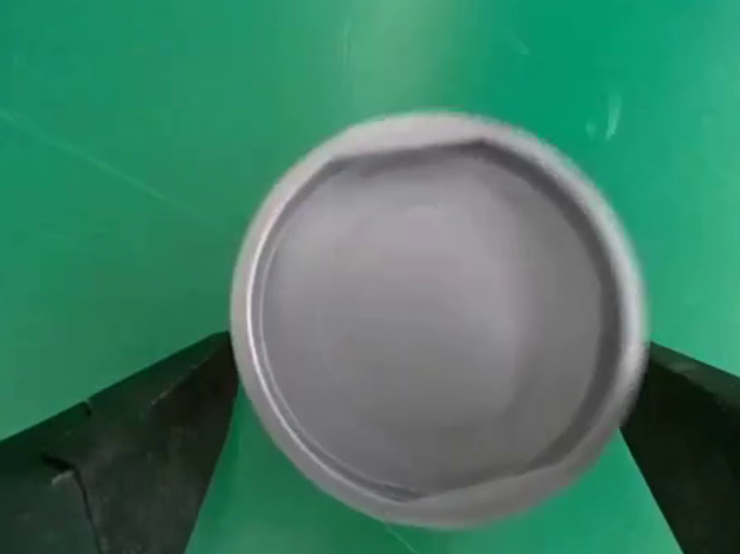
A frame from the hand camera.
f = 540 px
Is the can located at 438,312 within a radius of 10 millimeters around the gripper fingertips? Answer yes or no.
no
